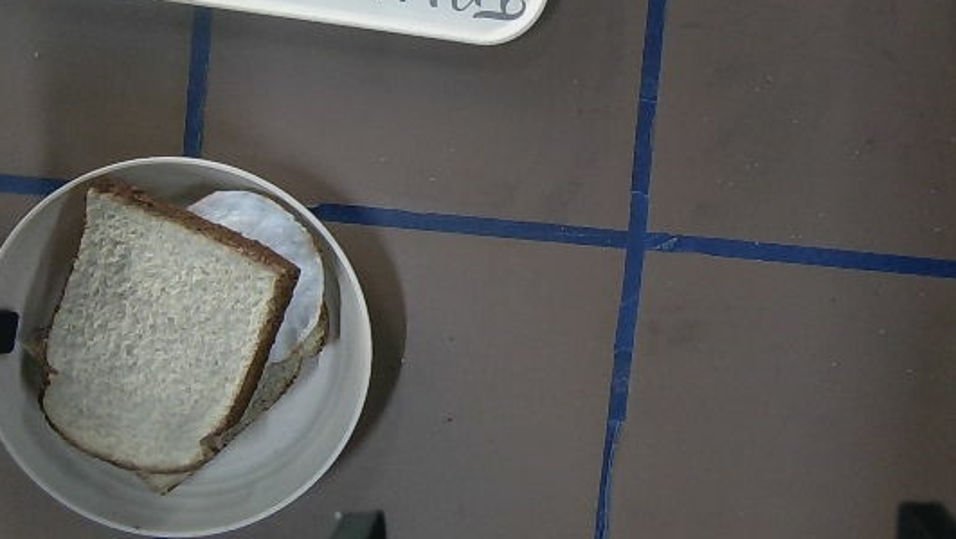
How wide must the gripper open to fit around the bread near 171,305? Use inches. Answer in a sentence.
The span of the bread near 171,305 from edge to edge is 4 in.
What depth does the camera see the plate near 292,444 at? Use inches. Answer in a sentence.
Looking through the camera, the plate near 292,444 is about 18 in away.
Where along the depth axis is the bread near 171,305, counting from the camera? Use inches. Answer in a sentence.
Relative to the camera, the bread near 171,305 sits at a depth of 16 in.
